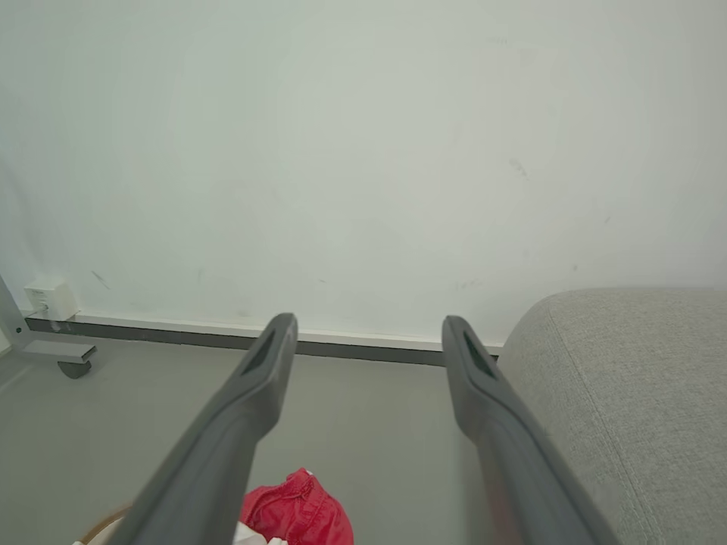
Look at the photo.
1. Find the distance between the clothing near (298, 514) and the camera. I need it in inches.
15.0
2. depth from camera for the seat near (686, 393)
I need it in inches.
10.3
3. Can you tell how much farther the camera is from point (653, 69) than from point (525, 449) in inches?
17.8
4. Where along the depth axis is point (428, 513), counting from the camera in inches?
20.4
